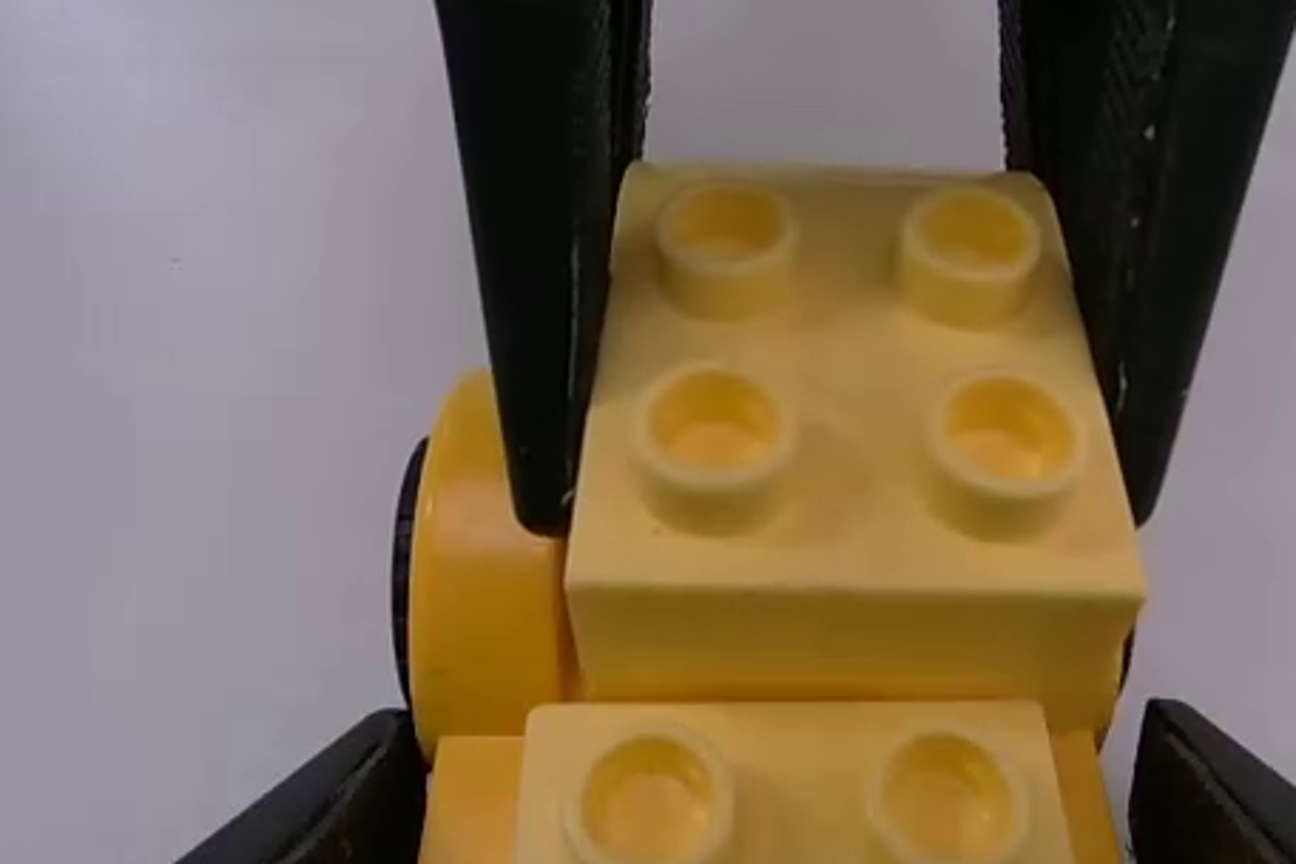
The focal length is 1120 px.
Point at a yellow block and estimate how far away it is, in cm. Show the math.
Pixel: (851, 493)
Edges: (590, 421), (1112, 456)
Apparent size = sqrt((1112 - 590)^2 + (456 - 421)^2) = 523 px
Actual size: about 3.5 cm
Distance = focal length * actual size / apparent size = 1120 * 3.5 / 523 = 7.5 cm
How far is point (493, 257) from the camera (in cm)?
7.2
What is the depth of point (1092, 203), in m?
0.08
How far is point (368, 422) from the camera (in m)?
0.13
